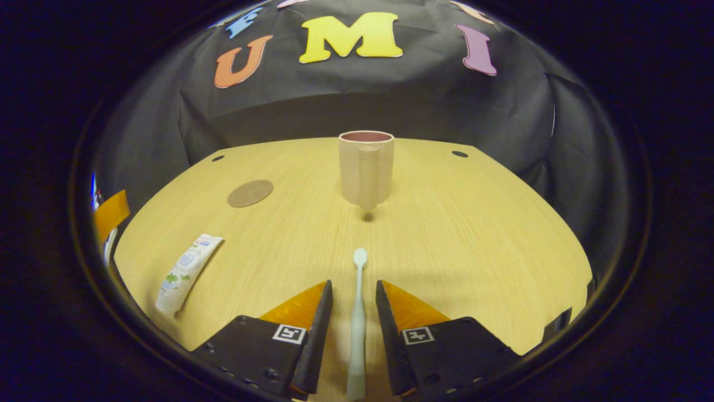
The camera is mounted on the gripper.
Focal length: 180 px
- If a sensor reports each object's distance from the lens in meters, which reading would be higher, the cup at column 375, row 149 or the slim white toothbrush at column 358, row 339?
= the cup
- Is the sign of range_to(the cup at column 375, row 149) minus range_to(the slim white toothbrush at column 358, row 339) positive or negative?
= positive
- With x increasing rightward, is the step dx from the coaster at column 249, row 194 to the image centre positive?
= yes
